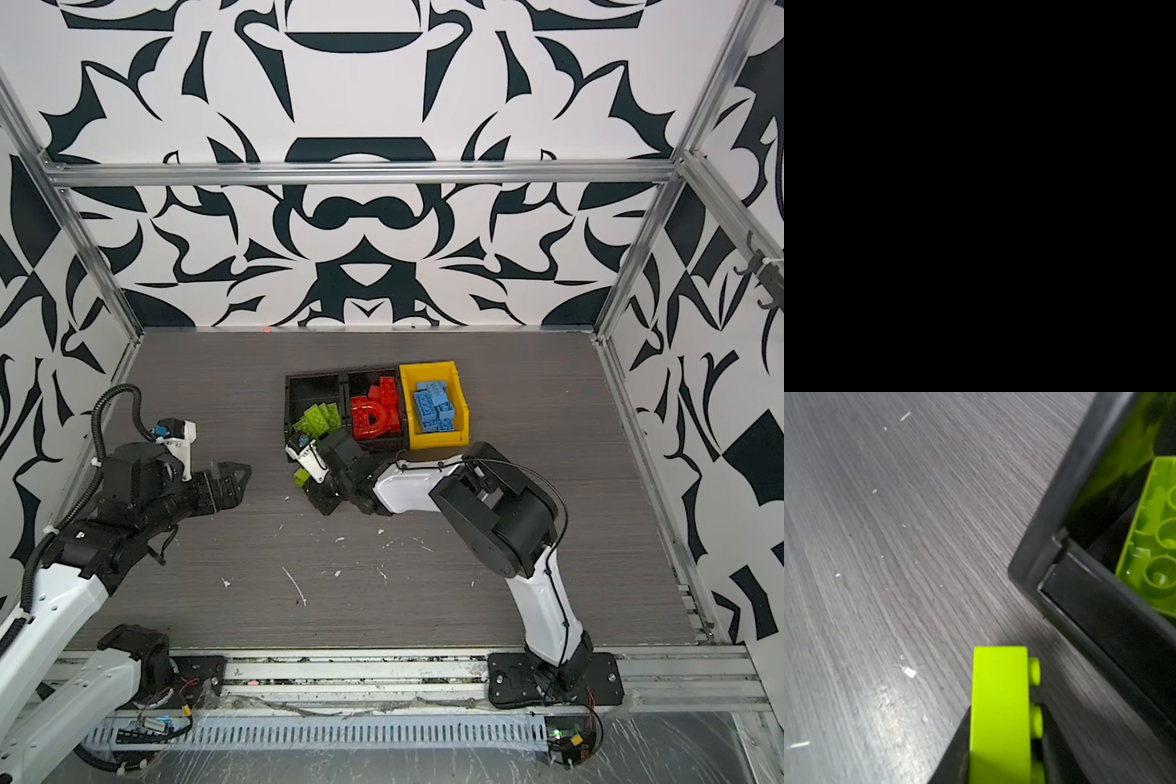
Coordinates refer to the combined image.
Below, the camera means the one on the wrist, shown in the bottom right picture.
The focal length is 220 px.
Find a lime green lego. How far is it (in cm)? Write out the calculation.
Location: (1000, 708)
Opposite edges: (970, 715), (1042, 715)
Size in pixels = 1042 - 970 = 72 px
True size ≈ 2.4 cm
Distance = focal length × true size / size in pixels = 220 × 2.4 / 72 = 7.3 cm
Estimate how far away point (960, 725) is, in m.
0.08
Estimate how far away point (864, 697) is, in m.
0.11
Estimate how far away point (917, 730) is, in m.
0.10
